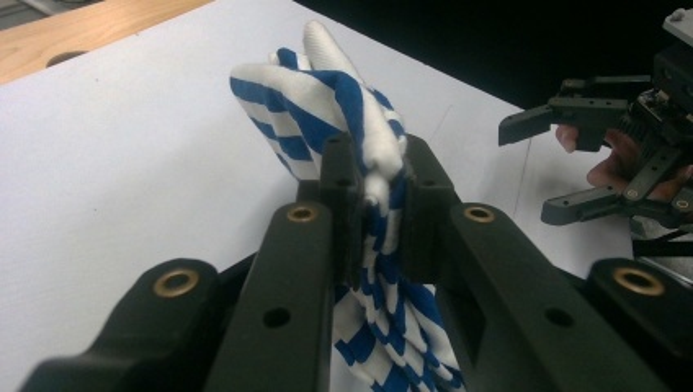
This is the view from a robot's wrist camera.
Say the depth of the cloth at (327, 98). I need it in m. 0.116 metres
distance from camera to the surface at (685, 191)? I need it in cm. 20.1 centimetres
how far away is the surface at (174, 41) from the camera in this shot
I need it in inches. 13.4 inches
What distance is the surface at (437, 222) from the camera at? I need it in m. 0.088 metres
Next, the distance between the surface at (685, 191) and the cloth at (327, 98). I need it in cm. 21.9 centimetres
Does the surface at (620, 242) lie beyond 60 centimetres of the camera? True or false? false
